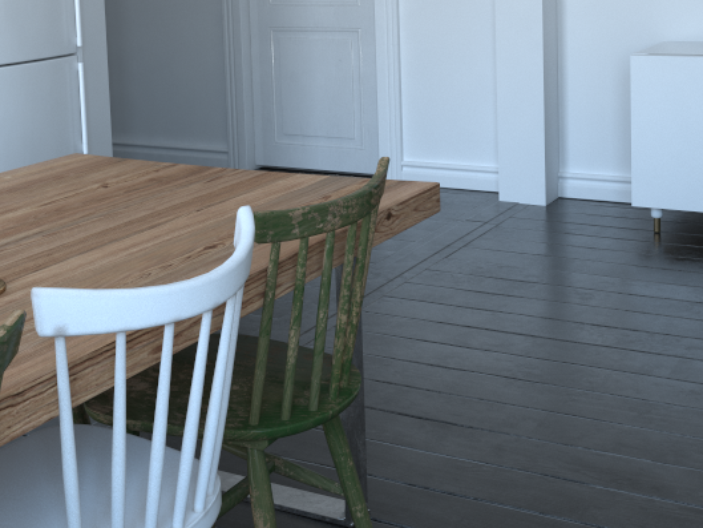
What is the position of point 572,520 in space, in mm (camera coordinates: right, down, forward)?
(465, 531, 2617)

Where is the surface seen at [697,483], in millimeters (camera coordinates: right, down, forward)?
(770, 478, 2753)

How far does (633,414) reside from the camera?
313 centimetres

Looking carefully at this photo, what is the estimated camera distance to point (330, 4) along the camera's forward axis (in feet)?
19.3

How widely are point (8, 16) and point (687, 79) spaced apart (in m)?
2.59

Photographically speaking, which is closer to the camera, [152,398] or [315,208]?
[315,208]

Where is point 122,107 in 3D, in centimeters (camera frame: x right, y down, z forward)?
(-131, -88, 662)

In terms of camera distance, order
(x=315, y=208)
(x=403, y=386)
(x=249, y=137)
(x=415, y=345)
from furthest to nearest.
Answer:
(x=249, y=137) > (x=415, y=345) > (x=403, y=386) > (x=315, y=208)

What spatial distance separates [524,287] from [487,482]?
1.47 meters

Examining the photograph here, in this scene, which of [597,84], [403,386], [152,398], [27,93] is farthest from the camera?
[597,84]

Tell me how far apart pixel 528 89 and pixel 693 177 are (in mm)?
921

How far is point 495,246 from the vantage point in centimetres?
470

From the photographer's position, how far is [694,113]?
4539 millimetres

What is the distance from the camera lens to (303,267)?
75.6 inches

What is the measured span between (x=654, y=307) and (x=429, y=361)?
2.85 feet

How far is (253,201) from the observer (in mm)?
2392

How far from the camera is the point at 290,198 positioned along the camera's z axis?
2.40 meters

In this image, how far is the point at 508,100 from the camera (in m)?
5.28

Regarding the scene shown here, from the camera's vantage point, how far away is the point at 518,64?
205 inches

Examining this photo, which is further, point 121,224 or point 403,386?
point 403,386

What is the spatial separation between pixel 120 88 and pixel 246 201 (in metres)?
4.43

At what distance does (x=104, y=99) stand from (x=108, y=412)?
9.68 feet

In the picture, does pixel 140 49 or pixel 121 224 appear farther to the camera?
pixel 140 49
